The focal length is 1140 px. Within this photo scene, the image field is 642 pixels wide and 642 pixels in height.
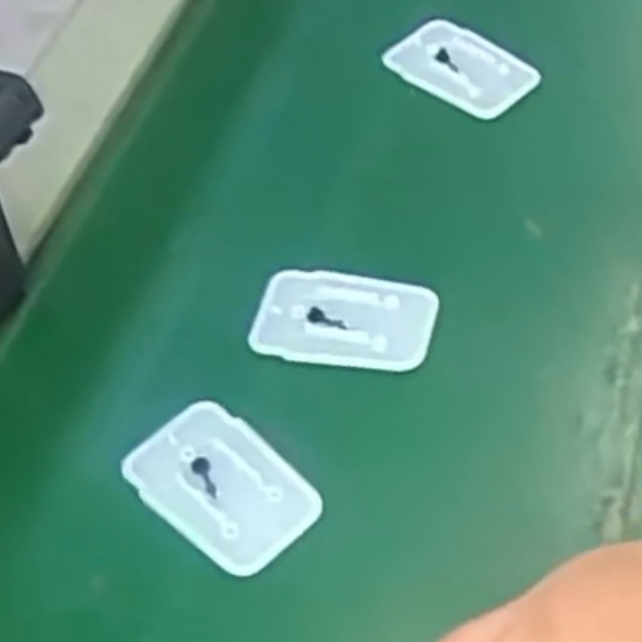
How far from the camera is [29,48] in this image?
59.5 cm

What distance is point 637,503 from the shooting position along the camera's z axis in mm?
392

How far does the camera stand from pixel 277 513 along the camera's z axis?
0.400m

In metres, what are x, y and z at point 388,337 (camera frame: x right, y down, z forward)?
(0.026, 0.006, 0.440)

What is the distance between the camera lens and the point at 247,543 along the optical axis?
39.3cm

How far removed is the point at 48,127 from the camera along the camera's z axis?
21.33 inches

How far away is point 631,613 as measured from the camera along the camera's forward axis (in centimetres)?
27.5

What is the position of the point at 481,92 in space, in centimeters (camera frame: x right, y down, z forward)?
(7.4, -10.5, 53.1)

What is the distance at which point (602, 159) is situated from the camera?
1.410 m

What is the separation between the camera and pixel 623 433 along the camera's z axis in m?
0.404

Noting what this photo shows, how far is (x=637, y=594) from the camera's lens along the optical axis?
28.0 cm
